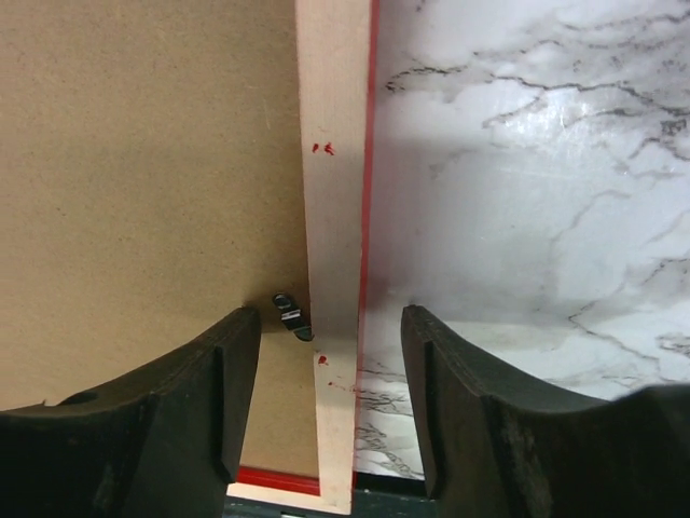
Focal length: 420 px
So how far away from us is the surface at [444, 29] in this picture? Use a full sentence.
By my estimate, the surface at [444, 29] is 10.0 cm from the camera.
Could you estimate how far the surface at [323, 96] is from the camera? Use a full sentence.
Looking through the camera, the surface at [323, 96] is about 10.3 cm away.
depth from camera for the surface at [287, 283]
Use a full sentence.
From the viewpoint of this photo, the surface at [287, 283] is 14.6 cm away.
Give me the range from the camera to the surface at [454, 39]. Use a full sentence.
The surface at [454, 39] appears at a camera distance of 10.1 cm.
